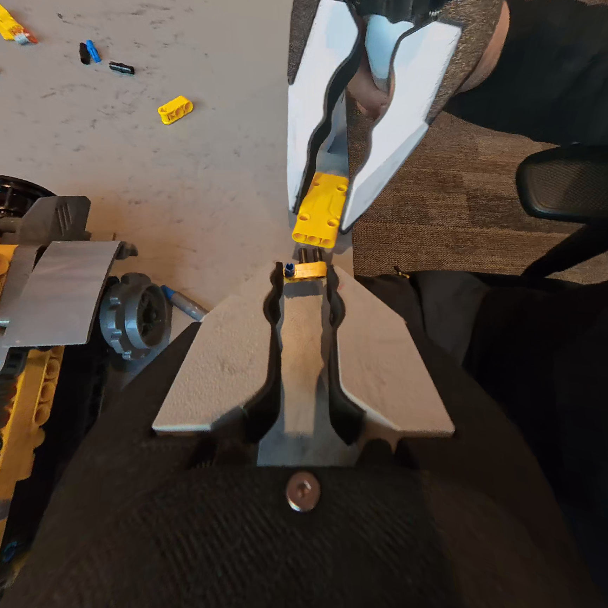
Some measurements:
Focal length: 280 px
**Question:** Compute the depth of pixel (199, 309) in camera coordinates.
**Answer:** 0.151 m

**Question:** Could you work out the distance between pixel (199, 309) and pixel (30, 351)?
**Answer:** 0.066 m

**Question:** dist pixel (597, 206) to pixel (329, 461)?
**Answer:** 0.324 m

